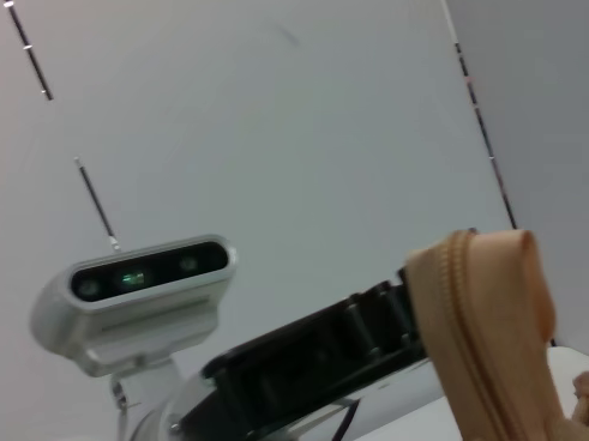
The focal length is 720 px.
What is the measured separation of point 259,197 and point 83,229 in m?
0.179

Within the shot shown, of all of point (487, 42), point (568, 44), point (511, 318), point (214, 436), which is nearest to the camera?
point (511, 318)

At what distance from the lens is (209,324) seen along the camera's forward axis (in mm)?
423

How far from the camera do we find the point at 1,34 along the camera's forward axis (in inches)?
27.40

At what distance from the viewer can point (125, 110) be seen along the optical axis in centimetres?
72.7

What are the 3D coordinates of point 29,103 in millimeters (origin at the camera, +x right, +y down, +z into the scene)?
(-251, -111, 706)

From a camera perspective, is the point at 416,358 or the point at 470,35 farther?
the point at 470,35

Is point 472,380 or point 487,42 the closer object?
point 472,380

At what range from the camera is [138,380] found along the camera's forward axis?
0.390 meters

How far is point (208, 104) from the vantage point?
747 mm

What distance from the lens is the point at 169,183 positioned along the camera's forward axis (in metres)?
0.743

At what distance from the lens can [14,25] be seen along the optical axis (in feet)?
2.290

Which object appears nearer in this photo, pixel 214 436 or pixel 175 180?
pixel 214 436

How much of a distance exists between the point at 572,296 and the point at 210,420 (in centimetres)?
57.7

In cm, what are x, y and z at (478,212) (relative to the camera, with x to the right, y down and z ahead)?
(21.3, -0.9, 83.5)

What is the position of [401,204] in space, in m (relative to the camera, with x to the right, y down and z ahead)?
(0.120, -0.018, 0.809)

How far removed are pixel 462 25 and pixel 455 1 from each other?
27 mm

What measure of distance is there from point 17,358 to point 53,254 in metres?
0.107

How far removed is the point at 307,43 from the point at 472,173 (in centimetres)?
23.9

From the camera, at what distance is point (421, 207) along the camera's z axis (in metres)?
0.816

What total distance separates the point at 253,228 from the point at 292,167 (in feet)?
0.253

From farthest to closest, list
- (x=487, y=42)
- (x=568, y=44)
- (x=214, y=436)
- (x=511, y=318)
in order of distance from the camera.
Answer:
(x=487, y=42) → (x=568, y=44) → (x=214, y=436) → (x=511, y=318)

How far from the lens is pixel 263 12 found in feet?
2.479
